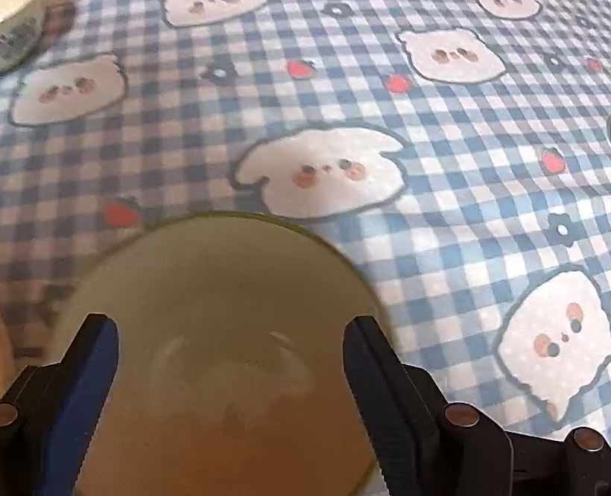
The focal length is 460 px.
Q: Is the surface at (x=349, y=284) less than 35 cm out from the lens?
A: Yep.
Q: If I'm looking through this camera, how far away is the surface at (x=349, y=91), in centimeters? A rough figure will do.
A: About 34 cm.
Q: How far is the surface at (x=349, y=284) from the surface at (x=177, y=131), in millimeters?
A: About 198 mm.
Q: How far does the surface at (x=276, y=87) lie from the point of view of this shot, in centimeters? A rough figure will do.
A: About 33 cm.
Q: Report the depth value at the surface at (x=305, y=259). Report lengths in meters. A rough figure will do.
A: About 0.17 m.
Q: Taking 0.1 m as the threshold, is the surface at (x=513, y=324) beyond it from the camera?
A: Yep.
